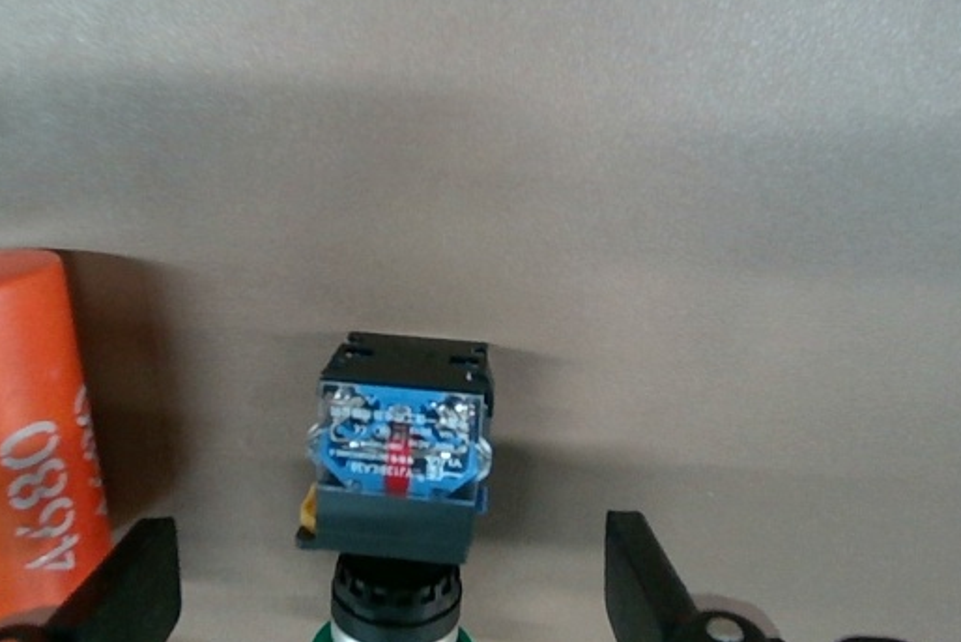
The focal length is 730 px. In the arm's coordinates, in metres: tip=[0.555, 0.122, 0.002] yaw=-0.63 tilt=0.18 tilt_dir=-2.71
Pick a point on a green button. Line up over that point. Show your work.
Green button: pixel (393, 476)
Spot straight below the gripper: (396, 531)
Gap right in the picture ≈ 0.003 m
Gap up in the picture ≈ 0.023 m
Picture right, in the arm's axes = (cos(yaw), sin(yaw)) = (cos(-0.63), sin(-0.63)) = (0.808, -0.589)
Picture up, in the arm's axes = (-sin(yaw), cos(yaw)) = (0.589, 0.808)
Move = gap right × picture right + gap up × picture up = 0.003 × (0.808, -0.589) + 0.023 × (0.589, 0.808) = (0.016, 0.017) m
Goal = tip + move = (0.555, 0.122) + (0.016, 0.017) = (0.571, 0.139) m
Distance to move = √(0.016² + 0.017²) = 0.023 m
Lined up already (within 0.02 m)? 0.023 ≥ 0.02, so no
